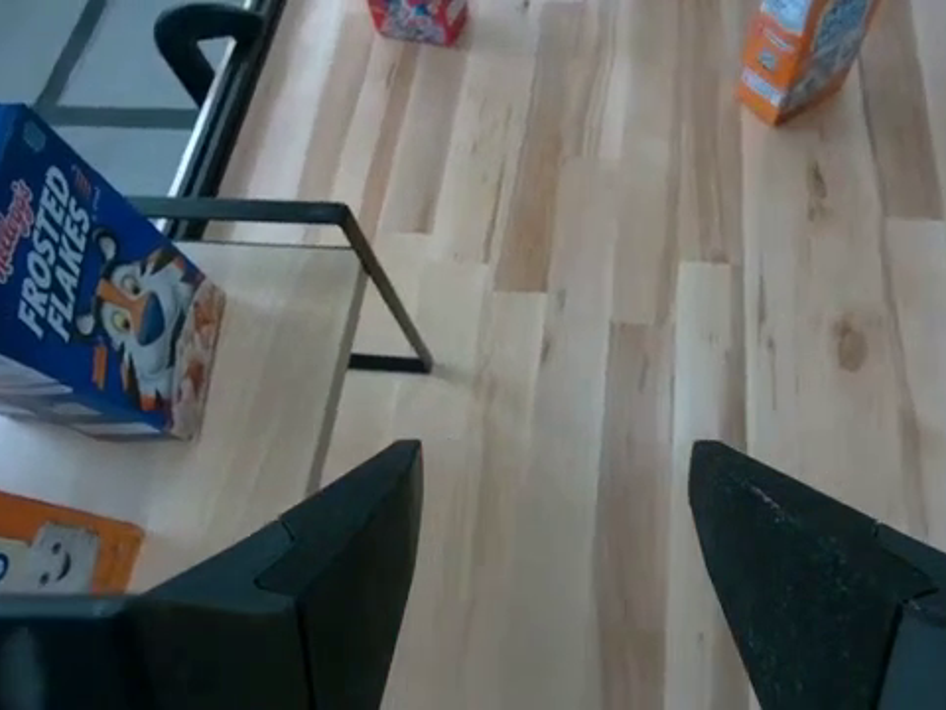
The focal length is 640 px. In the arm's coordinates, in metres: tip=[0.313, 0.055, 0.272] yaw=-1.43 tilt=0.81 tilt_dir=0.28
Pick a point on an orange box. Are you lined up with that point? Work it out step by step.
Orange box: at (807, 32)
Where the gripper would land, going straight down: (599, 608)
Error right in the image ≈ 0.155 m
Error up in the image ≈ 0.333 m
Image right, in the arm's axes = (cos(yaw), sin(yaw)) = (cos(-1.43), sin(-1.43)) = (0.140, -0.990)
Image up, in the arm's axes = (-sin(yaw), cos(yaw)) = (0.990, 0.140)
Move = error right × image right + error up × image up = 0.155 × (0.140, -0.990) + 0.333 × (0.990, 0.140) = (0.351, -0.107) m
Target = tip + move = (0.313, 0.055) + (0.351, -0.107) = (0.664, -0.052) m
Distance to move = √(0.351² + (-0.107)²) = 0.367 m
Lined up (within 0.02 m)? 0.367 ≥ 0.02, so no
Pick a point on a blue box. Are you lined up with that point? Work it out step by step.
Blue box: at (50, 312)
Where the gripper would land, going straight down: (599, 608)
Error right in the image ≈ -0.160 m
Error up in the image ≈ 0.069 m
Image right, in the arm's axes = (cos(yaw), sin(yaw)) = (cos(-1.43), sin(-1.43)) = (0.140, -0.990)
Image up, in the arm's axes = (-sin(yaw), cos(yaw)) = (0.990, 0.140)
Move = error right × image right + error up × image up = -0.160 × (0.140, -0.990) + 0.069 × (0.990, 0.140) = (0.046, 0.168) m
Target = tip + move = (0.313, 0.055) + (0.046, 0.168) = (0.359, 0.223) m
Distance to move = √(0.046² + 0.168²) = 0.174 m
Lined up (within 0.02 m)? 0.174 ≥ 0.02, so no
